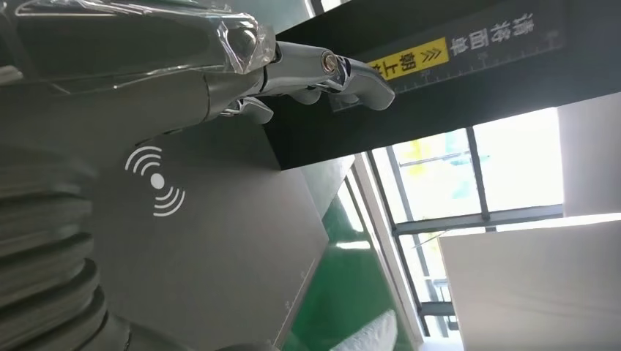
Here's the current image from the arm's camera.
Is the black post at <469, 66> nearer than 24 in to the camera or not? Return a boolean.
true
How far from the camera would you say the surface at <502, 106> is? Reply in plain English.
In camera coordinates, the surface at <502, 106> has a depth of 28.6 cm.
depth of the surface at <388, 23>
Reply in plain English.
From the lens, the surface at <388, 23> is about 29.3 cm away.
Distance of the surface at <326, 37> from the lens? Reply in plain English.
Relative to the camera, the surface at <326, 37> sits at a depth of 31.8 cm.
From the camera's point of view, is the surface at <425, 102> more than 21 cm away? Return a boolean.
true
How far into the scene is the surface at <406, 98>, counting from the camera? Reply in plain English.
Looking through the camera, the surface at <406, 98> is about 31.5 cm away.
